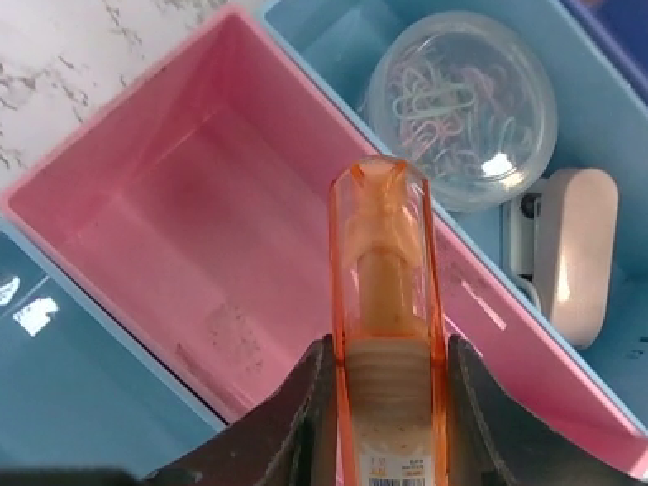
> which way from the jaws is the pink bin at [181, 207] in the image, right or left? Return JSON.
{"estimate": "left"}
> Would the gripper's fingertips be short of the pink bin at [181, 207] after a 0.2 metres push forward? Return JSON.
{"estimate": false}
